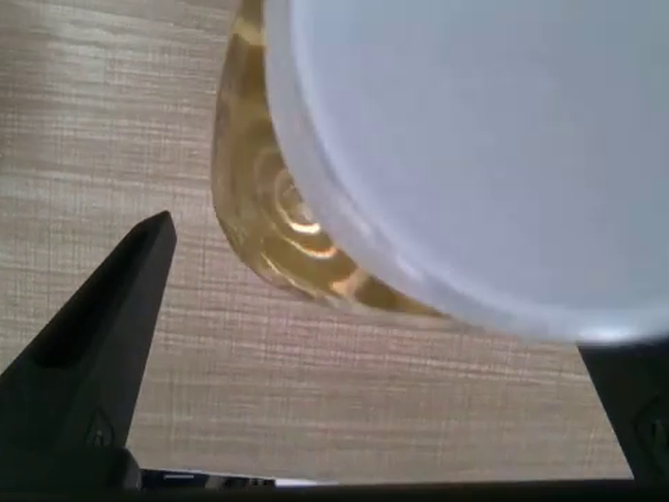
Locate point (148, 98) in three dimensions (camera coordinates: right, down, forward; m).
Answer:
(-0.082, -0.067, 0.196)

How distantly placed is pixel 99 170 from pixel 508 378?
21.1 centimetres

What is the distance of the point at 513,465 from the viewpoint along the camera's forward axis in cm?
22.4

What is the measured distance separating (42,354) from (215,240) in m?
0.132

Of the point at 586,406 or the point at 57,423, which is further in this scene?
the point at 586,406

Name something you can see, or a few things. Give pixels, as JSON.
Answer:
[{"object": "container", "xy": [287, 239]}]

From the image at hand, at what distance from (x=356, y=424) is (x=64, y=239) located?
160 millimetres

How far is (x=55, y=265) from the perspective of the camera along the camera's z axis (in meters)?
0.202

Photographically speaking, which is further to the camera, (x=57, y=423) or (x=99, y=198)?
(x=99, y=198)

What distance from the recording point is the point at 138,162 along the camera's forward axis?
19.9cm

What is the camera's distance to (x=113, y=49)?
193mm

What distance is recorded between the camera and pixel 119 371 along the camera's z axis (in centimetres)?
8.5

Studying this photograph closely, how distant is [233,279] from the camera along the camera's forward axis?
8.13 inches

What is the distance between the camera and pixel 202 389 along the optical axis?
212mm

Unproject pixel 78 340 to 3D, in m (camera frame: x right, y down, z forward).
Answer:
(-0.045, 0.016, 0.078)

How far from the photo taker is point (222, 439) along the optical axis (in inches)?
8.46

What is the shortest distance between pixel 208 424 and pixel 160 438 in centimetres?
2.4
